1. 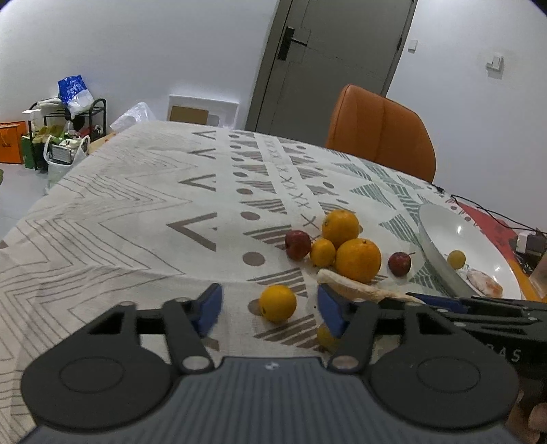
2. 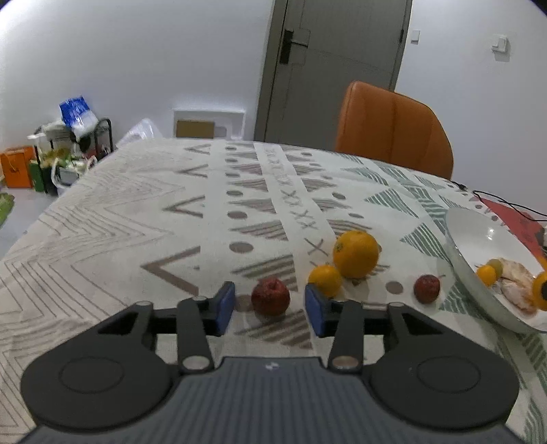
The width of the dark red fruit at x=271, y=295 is 2.5 cm.
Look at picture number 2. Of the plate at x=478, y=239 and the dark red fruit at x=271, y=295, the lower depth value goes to the dark red fruit.
